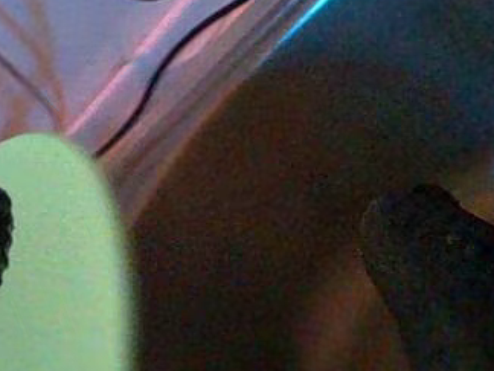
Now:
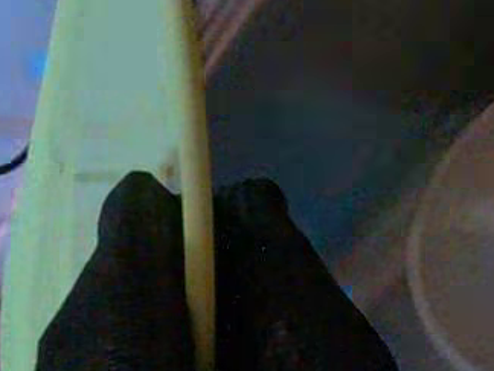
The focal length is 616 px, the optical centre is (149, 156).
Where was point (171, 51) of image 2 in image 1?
moved
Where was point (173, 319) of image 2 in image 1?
on the gripper
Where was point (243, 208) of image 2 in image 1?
on the gripper
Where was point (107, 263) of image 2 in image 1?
on the gripper
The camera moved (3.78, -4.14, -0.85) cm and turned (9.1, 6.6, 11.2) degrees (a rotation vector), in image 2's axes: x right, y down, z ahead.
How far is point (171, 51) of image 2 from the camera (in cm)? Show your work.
Same point in image 1: it moved, so can't triangulate
Depth by eye ≈ 7.9 cm
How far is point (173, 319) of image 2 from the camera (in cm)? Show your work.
Same point in image 1: it moves with the camera, so can't triangulate
Depth by eye ≈ 6.6 cm
